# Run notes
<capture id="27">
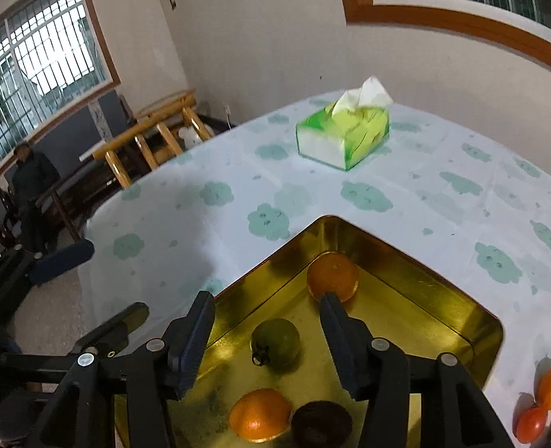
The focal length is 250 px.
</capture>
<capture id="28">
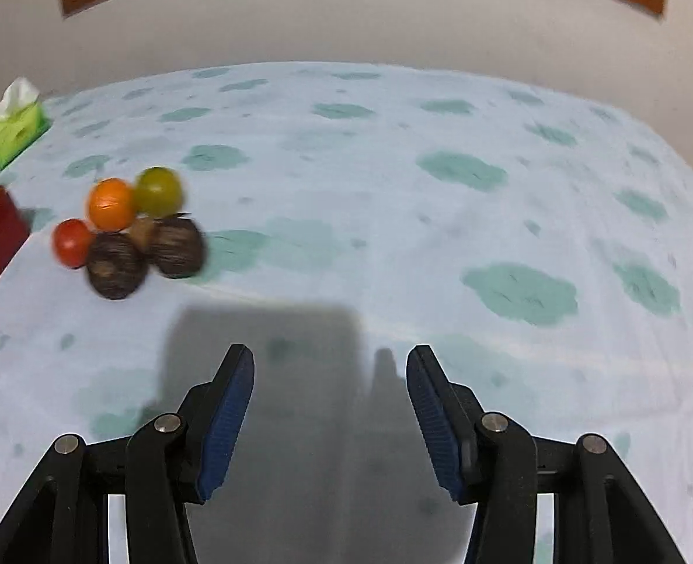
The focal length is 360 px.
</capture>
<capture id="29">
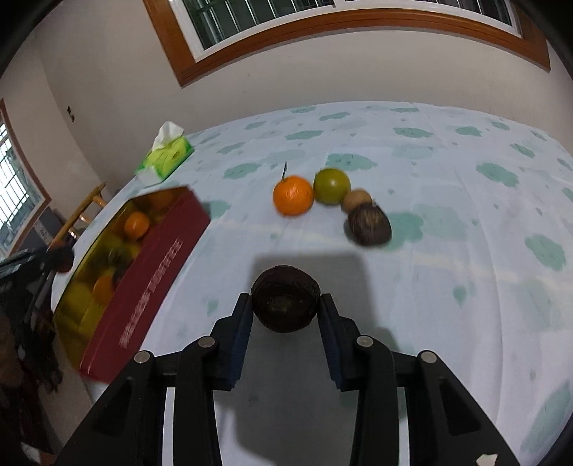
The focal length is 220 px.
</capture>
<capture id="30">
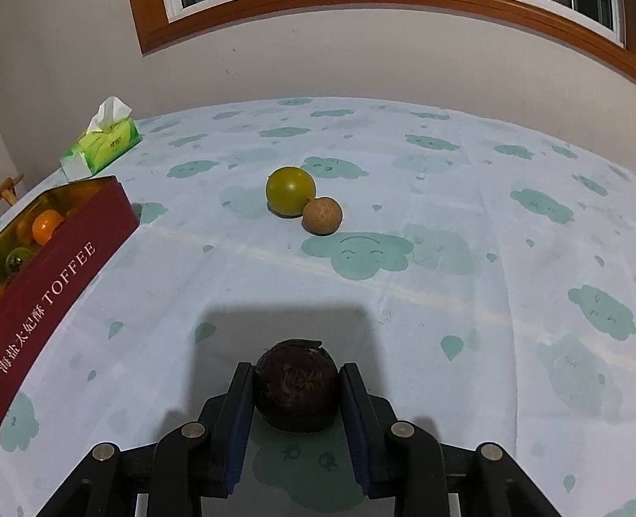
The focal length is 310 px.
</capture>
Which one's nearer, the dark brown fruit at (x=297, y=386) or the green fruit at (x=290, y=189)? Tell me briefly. The dark brown fruit sits closer.
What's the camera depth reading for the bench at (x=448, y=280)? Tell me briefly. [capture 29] About 0.124 m from the camera.
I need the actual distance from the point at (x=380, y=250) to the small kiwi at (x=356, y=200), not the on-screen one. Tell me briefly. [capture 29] It's about 0.047 m.
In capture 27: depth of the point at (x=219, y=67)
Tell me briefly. I'd estimate 1.540 m.
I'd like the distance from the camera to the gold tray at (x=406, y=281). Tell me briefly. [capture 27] Roughly 0.168 m.
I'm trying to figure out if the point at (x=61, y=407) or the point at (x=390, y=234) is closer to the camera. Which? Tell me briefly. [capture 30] the point at (x=61, y=407)
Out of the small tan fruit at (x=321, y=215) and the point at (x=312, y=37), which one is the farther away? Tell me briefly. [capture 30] The farther one is the point at (x=312, y=37).
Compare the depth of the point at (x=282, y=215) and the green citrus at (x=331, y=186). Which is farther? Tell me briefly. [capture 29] I think the point at (x=282, y=215).
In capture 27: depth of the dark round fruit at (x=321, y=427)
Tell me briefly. The camera is 0.108 m from the dark round fruit at (x=321, y=427).
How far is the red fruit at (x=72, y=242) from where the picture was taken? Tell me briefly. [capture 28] About 0.182 m.
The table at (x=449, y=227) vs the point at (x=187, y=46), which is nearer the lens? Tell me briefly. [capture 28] I'd say the table at (x=449, y=227).
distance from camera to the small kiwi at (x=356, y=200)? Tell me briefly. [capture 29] Its depth is about 0.176 m.
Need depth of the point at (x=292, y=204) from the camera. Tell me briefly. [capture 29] Somewhere near 0.198 m.
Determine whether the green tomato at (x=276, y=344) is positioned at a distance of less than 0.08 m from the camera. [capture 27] No.
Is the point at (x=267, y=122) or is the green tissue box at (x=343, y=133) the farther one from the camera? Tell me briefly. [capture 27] The point at (x=267, y=122) is the farther one.
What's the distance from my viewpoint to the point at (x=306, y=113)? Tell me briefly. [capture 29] Roughly 0.447 m from the viewpoint.
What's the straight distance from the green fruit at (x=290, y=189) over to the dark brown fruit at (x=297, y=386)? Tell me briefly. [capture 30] My estimate is 0.139 m.
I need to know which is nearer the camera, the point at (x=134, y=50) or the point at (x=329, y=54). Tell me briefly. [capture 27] the point at (x=329, y=54)
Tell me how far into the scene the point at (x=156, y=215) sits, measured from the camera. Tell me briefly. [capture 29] That's 0.303 m.
